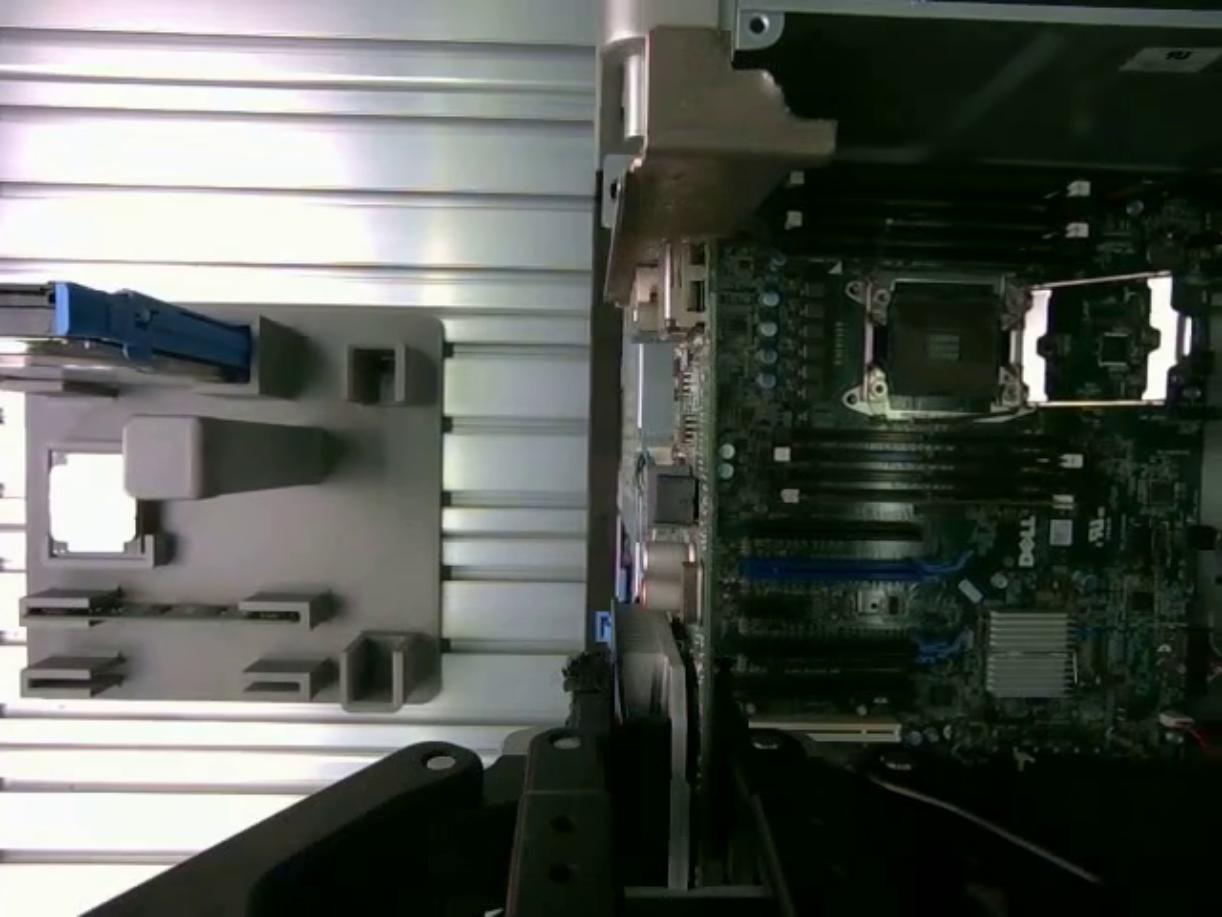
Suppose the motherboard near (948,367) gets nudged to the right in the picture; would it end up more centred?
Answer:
no
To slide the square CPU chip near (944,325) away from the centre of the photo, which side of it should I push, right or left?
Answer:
left
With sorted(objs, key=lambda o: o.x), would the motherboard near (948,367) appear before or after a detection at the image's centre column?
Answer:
after
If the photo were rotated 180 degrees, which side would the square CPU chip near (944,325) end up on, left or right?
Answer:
left
